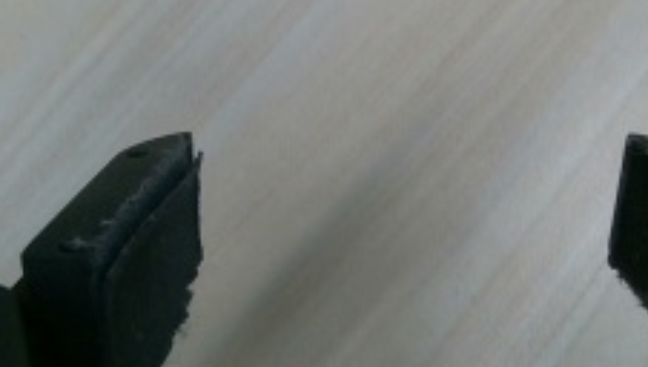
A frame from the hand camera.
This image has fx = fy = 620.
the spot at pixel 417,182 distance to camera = 16 centimeters
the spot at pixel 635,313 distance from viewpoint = 16 centimeters
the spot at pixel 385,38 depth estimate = 17 centimeters
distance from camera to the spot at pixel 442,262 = 16 centimeters
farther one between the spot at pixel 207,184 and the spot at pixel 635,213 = the spot at pixel 207,184
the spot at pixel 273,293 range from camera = 16 centimeters
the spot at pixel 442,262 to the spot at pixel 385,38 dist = 6 centimeters
